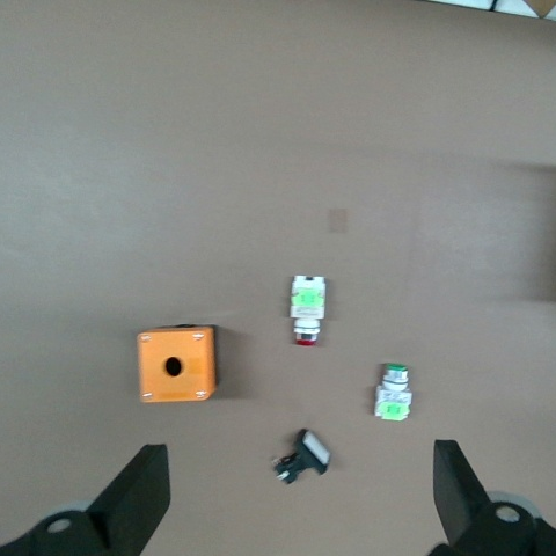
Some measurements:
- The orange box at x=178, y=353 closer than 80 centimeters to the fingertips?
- Yes.
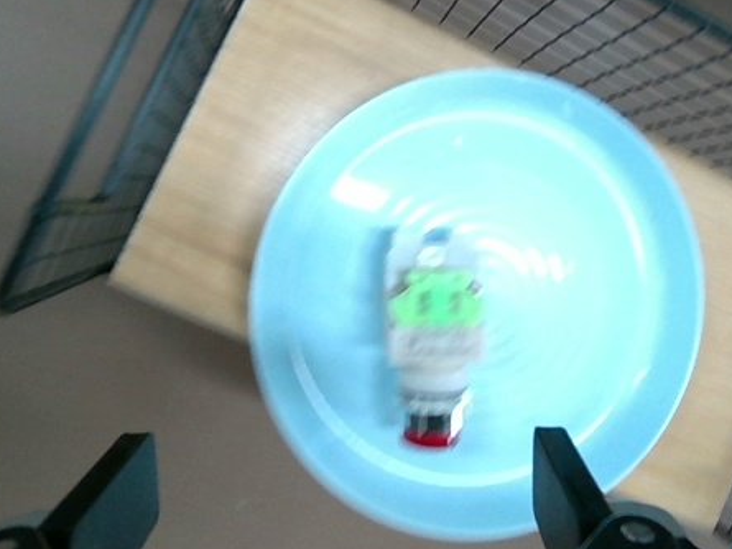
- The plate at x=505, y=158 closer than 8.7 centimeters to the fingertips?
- No.
